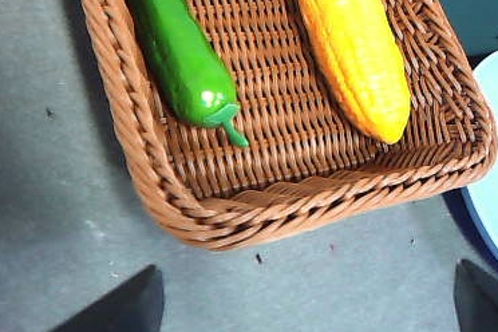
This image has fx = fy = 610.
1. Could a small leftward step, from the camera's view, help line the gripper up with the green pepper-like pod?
yes
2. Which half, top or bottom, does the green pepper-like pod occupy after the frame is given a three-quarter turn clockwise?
bottom
